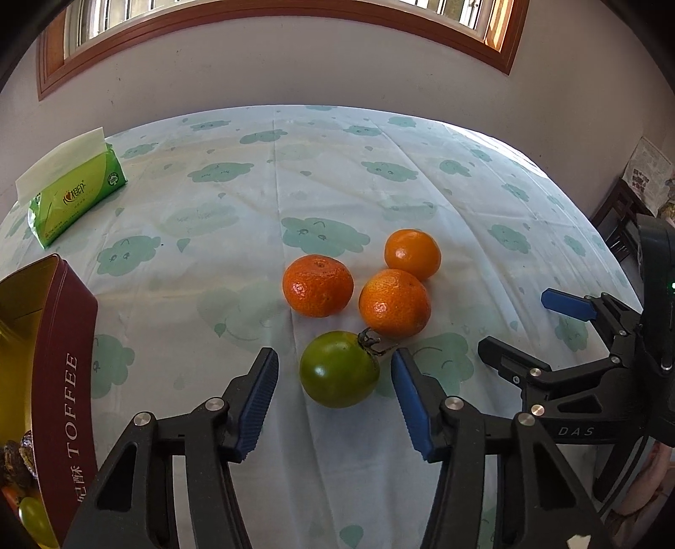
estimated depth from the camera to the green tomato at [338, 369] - 103 millimeters
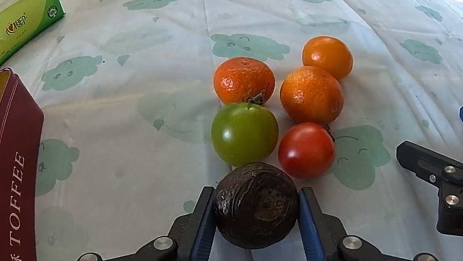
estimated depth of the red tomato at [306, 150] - 131 millimeters
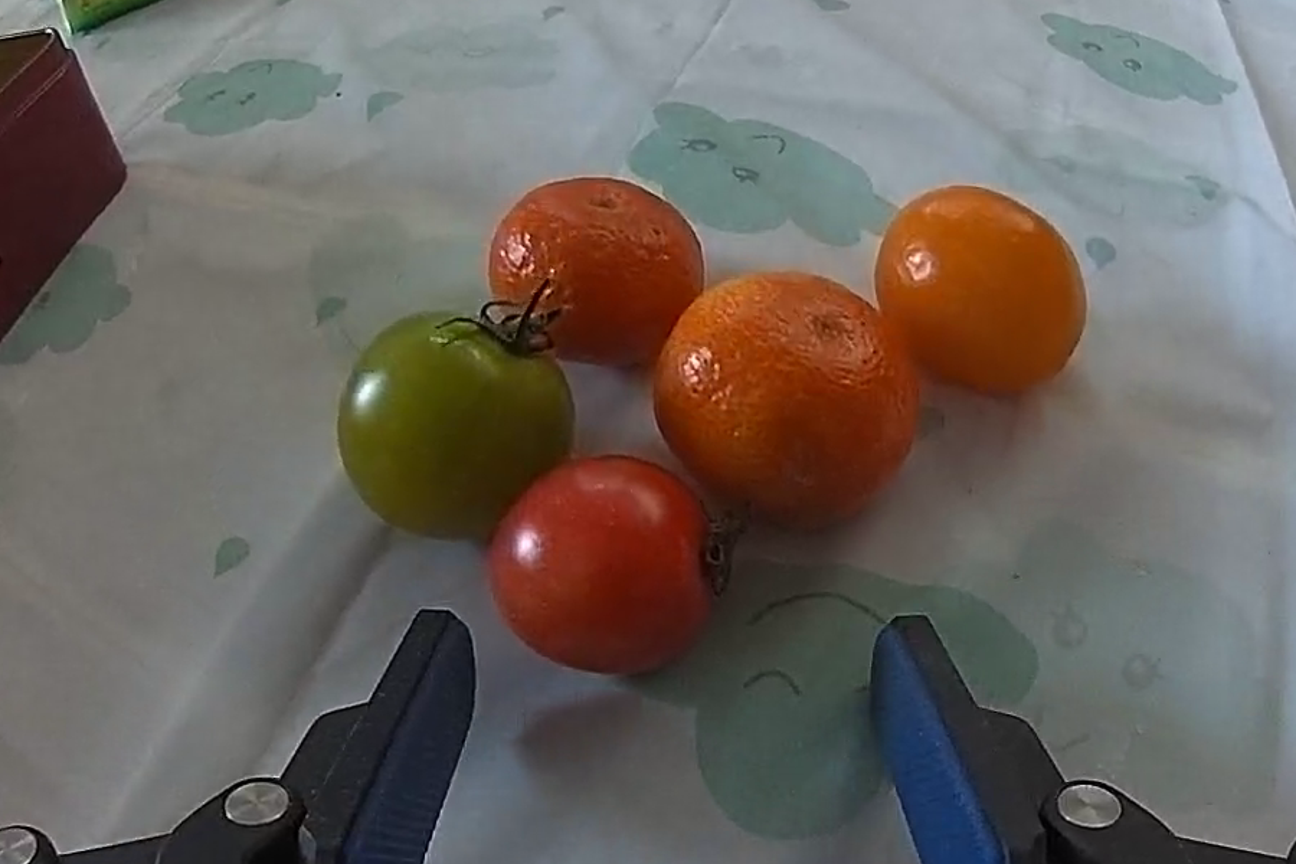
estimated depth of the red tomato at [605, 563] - 112 millimeters
